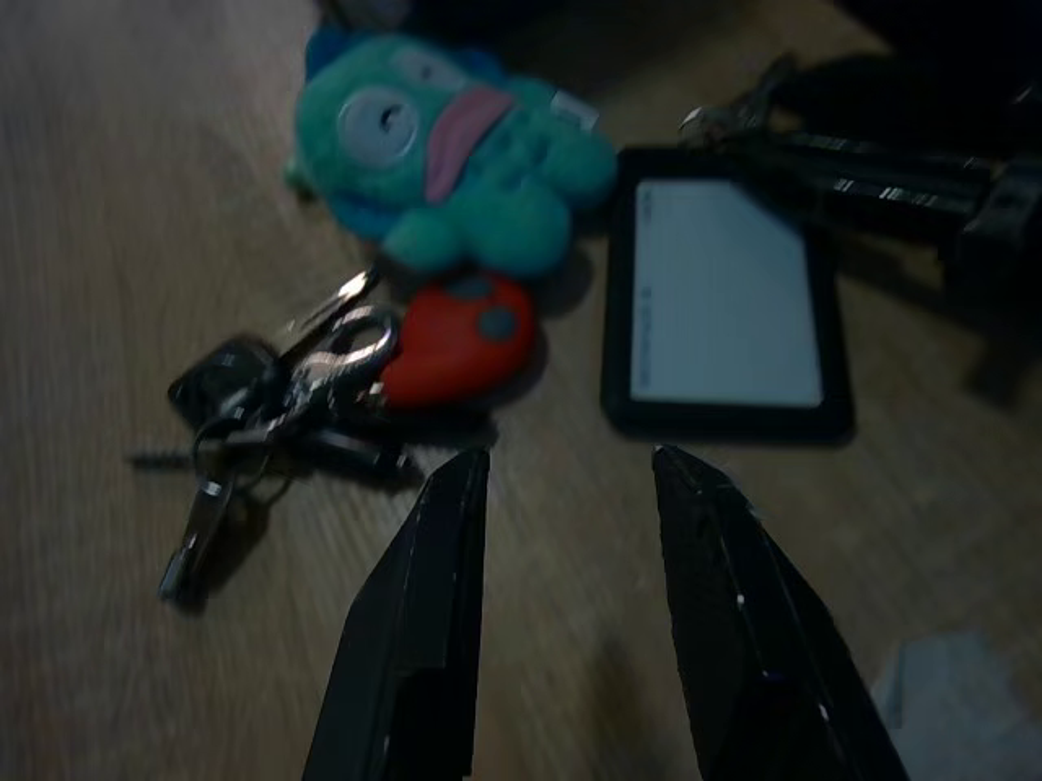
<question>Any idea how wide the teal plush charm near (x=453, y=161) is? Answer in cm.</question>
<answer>10.0 cm</answer>
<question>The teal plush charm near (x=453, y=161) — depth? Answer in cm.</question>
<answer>19.5 cm</answer>
